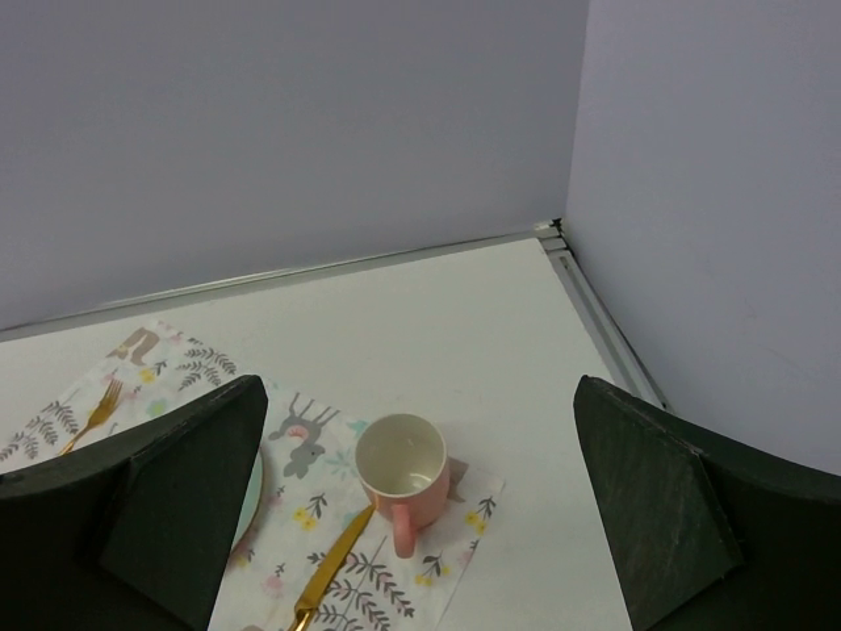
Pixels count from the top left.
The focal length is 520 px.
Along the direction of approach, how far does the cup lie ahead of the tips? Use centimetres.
about 14.6 cm

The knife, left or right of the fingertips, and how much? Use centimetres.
9.6 cm to the left

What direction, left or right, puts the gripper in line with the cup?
left

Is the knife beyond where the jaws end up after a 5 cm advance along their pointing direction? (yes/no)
no

